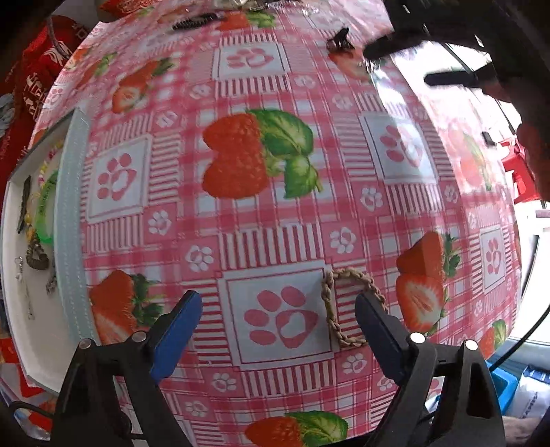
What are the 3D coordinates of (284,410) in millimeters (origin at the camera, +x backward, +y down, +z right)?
(-123, 135, 5)

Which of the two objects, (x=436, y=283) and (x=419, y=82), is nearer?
(x=436, y=283)

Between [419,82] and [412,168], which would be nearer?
[412,168]

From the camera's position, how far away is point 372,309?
0.277 ft

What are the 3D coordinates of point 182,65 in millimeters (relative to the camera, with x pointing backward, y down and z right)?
(-160, -187, -105)

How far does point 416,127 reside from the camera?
0.530ft

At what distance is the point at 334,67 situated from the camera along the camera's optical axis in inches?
6.60

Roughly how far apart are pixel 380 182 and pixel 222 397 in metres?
0.208

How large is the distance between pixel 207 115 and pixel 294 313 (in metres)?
0.169

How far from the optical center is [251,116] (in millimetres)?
152

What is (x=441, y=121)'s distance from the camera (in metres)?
0.167

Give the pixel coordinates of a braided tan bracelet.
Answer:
(335, 303)

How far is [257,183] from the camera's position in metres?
0.144

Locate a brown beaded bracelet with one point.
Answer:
[36, 256]

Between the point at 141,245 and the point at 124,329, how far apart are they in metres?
0.072

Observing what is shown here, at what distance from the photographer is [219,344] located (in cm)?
12.9

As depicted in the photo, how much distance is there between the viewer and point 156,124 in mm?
148

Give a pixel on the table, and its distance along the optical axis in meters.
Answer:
(241, 213), 0.141 meters

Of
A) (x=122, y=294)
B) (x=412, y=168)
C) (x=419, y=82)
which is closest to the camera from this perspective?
(x=122, y=294)

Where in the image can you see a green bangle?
[43,213]

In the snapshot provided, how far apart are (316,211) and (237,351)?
0.369 feet

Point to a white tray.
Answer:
(15, 330)

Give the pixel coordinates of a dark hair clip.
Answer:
(24, 203)
